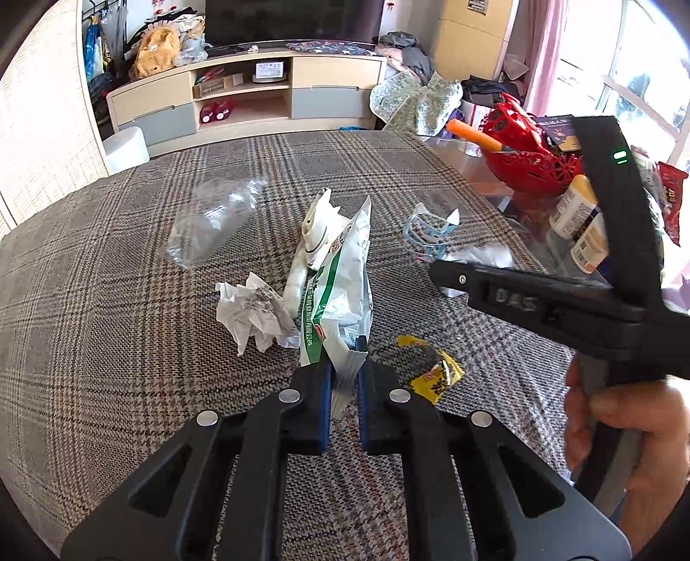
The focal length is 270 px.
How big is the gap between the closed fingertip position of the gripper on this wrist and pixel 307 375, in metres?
0.041

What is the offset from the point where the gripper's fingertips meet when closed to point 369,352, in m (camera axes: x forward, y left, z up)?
(0.046, -0.017, -0.016)

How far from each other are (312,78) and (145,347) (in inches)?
54.09

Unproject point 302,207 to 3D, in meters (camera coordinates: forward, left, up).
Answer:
(0.263, 0.043, 0.072)

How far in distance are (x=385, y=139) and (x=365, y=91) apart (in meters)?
1.097

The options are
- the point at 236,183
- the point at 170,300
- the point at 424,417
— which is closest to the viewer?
the point at 424,417

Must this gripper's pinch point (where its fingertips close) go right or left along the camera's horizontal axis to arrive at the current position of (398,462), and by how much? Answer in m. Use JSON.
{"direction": "right", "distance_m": 0.033}

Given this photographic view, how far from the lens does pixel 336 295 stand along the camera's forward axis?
0.134m

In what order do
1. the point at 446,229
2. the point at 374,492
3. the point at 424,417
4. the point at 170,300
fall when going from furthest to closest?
the point at 446,229 → the point at 170,300 → the point at 374,492 → the point at 424,417

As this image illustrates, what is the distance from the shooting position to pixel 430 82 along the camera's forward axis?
4.093 feet

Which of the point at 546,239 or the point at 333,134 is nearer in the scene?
the point at 546,239

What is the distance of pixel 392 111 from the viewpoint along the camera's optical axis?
1242 millimetres

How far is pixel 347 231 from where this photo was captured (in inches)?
6.01

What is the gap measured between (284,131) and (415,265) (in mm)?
1339

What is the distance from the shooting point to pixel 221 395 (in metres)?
0.145

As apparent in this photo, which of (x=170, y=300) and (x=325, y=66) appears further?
(x=325, y=66)

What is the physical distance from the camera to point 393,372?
3.59 inches

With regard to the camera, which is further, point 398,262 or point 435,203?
point 435,203

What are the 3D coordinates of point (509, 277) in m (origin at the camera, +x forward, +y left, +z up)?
(0.088, -0.063, 0.000)

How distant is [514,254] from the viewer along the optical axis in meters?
0.259

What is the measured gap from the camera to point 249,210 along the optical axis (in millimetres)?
252

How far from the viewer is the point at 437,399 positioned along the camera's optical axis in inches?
5.86

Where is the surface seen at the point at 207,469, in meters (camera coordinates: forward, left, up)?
(0.046, 0.034, -0.048)

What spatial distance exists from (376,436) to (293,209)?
0.233 metres

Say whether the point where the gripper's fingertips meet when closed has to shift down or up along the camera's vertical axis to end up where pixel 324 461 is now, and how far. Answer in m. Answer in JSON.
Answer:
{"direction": "down", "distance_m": 0.074}

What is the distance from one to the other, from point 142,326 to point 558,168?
1.714 feet

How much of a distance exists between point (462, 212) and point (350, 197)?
0.136 meters
